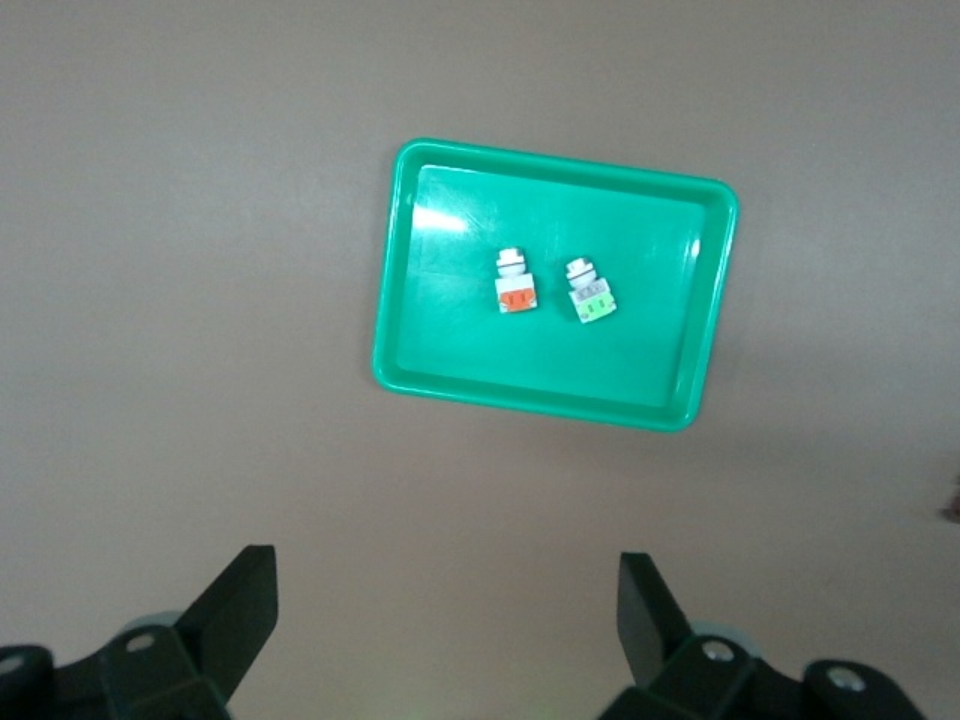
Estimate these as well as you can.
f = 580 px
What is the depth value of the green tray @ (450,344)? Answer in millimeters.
Approx. 615 millimeters
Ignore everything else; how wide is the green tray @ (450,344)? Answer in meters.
Approx. 0.336 meters
